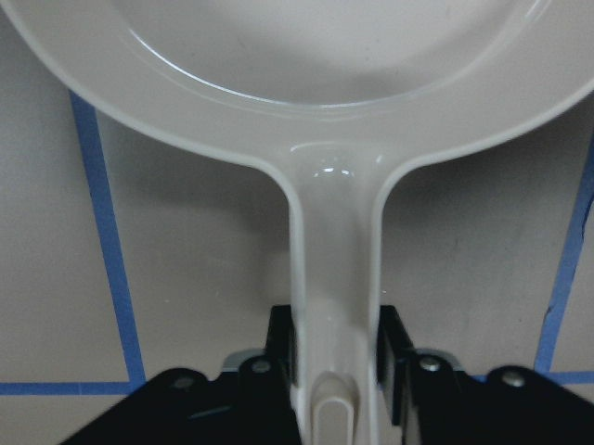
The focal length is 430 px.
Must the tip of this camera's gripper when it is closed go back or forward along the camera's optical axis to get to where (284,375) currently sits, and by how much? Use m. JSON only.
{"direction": "back", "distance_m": 0.053}

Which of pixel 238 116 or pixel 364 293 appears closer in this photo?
pixel 364 293

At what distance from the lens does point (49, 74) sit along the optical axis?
18.7 cm

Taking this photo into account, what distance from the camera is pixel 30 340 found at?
0.790ft

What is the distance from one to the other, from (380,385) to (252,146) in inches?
3.71

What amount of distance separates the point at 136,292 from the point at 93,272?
24 millimetres

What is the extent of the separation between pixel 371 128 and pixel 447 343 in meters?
0.14

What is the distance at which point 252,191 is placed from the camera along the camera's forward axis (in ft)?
0.69

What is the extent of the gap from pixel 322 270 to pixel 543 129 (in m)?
0.13

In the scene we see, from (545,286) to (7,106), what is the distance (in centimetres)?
27.9

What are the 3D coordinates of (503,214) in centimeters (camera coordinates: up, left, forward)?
(0.3, -10.0, 21.7)

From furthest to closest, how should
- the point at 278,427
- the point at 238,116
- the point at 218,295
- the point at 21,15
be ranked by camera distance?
the point at 218,295
the point at 238,116
the point at 21,15
the point at 278,427

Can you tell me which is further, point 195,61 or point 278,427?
point 195,61

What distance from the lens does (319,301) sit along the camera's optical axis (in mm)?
164

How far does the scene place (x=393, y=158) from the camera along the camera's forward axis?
15.0cm

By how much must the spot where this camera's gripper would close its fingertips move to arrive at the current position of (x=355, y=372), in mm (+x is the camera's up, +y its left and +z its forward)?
(-18, -8, 4)

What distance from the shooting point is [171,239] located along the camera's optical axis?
218 mm

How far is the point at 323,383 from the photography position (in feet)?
0.54

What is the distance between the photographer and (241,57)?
0.18m

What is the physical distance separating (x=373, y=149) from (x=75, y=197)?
0.477 ft

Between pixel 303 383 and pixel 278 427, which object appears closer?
pixel 278 427

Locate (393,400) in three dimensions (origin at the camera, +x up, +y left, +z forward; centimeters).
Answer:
(-5.2, -2.6, 12.5)

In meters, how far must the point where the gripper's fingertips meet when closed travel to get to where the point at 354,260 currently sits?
0.03

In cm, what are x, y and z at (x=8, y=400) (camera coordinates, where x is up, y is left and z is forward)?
(-10.7, 17.6, 25.7)

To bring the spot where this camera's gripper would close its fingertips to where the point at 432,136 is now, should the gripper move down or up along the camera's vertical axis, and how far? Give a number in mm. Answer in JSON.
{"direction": "up", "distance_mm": 70}

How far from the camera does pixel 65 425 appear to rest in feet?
0.87

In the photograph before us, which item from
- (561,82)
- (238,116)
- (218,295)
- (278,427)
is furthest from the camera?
(218,295)
